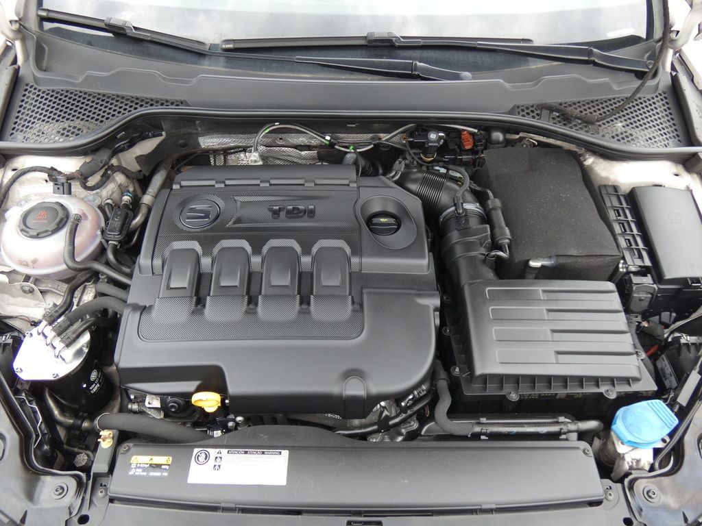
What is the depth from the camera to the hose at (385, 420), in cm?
88.5
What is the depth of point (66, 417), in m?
0.895
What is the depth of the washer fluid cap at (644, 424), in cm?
79.5
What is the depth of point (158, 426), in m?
0.848
